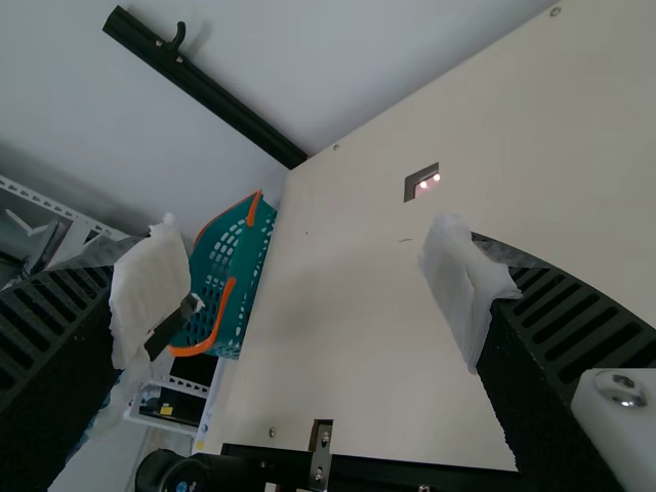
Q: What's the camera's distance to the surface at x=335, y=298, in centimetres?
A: 63 centimetres
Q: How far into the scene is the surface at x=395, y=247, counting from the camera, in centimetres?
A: 58 centimetres
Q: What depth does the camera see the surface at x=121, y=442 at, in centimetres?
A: 246 centimetres
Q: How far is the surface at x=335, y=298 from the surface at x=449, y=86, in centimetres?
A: 40 centimetres
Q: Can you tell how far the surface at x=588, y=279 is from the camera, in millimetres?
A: 372 millimetres
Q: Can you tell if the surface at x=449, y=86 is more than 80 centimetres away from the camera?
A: no
